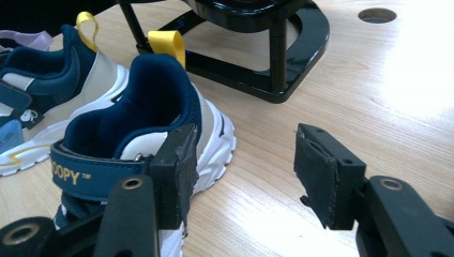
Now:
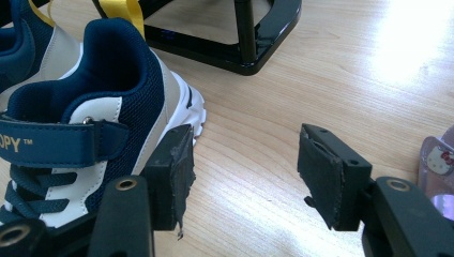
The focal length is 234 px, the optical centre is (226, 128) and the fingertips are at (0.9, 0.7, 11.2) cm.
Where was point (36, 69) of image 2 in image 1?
[79, 91]
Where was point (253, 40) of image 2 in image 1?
[284, 69]
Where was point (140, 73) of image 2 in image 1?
[182, 107]
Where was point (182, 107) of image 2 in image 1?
[215, 136]
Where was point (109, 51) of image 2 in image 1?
[153, 84]
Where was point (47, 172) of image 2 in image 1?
[97, 204]
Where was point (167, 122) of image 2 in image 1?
[202, 152]
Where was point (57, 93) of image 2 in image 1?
[103, 122]
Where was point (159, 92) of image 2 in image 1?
[197, 125]
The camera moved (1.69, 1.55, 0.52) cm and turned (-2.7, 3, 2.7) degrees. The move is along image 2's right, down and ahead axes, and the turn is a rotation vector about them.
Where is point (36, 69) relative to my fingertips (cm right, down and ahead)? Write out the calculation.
Same point in image 1: (79, 91)
Lens distortion: small
Corrected for the turn = (79, 91) rotated by (2.7, -3, -2.7) degrees = (58, 86)
Parallax in x = 58 - 36 = 22 px
Pixels from centre = 58 - 226 = -168 px
Depth = (focal length · move right - pixels from centre · move ahead) / parallax = (234 · 1.69 - (-168) · 0.52) / 22 = (395.46 - (-87.36)) / 22 = 482.82 / 22 = 21.9 cm
Right of the camera ≈ -18.0 cm
Down from the camera ≈ -5.6 cm
From the fingertips = (right, down, depth) - fingertips = (-18.0, -5.6, 21.9) - (0.9, 0.7, 11.2) = (-18.9, -6.3, 10.7) cm
Would the fingertips close on that exact spot? no
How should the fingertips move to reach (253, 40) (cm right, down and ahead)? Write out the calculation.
Same point in image 1: (284, 69)
Lens distortion: small
Corrected for the turn = (284, 69) rotated by (2.7, -3, -2.7) degrees = (269, 55)
Parallax in x = 269 - 253 = 16 px
Pixels from centre = 269 - 226 = 43 px
Depth = (focal length · move right - pixels from centre · move ahead) / parallax = (234 · 1.69 - 43 · 0.52) / 16 = (395.46 - 22.36) / 16 = 373.1 / 16 = 23.3 cm
Right of the camera = (x - centre x) · depth / focal length = (253 - 226) · 23.3 / 234 = 2.7 cm
Down from the camera = (y - centre y) · depth / focal length = (40 - 128) · 23.3 / 234 = -8.8 cm
From the fingertips = (right, down, depth) - fingertips = (2.7, -8.8, 23.3) - (0.9, 0.7, 11.2) = (1.8, -9.5, 12.1) cm
Would the fingertips close on that exact spot? no
